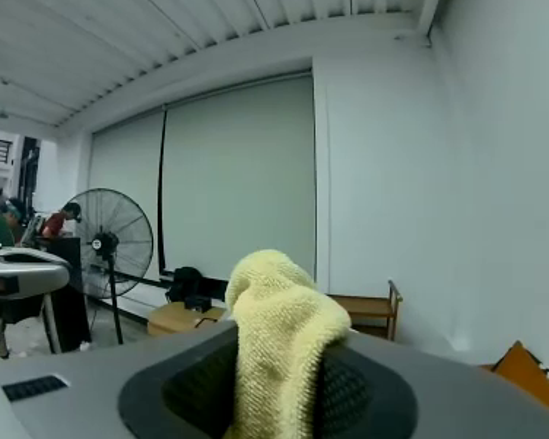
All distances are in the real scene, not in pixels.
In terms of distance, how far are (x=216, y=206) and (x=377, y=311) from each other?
5.488 feet

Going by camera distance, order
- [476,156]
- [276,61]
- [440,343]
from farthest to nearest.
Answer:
[276,61], [440,343], [476,156]

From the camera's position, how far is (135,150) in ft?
8.51

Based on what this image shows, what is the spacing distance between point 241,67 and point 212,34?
0.49 metres

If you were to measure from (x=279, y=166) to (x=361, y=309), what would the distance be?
1329 millimetres

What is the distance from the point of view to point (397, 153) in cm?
145.3

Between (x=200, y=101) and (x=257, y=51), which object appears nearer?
(x=257, y=51)

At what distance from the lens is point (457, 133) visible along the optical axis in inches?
50.38

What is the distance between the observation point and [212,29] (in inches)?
65.51

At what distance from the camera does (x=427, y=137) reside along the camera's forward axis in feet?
4.51

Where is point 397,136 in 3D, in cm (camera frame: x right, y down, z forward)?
(92.0, -61.8, 144.9)

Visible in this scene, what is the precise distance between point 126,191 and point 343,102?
2817 mm

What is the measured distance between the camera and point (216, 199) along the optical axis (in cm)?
215.3

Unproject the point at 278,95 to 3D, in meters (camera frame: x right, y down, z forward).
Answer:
(0.032, -1.191, 1.936)

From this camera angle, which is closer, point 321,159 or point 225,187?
point 321,159

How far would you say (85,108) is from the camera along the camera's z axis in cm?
270.9

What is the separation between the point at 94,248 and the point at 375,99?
2429 mm

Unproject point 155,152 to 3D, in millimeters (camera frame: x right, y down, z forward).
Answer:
(-1470, -821, 2461)

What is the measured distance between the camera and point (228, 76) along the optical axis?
1.94m

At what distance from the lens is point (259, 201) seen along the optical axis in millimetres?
1998

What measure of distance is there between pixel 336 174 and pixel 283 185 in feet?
1.63

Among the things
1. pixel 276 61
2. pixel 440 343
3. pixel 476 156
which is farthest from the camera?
pixel 276 61

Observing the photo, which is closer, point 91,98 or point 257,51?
point 257,51
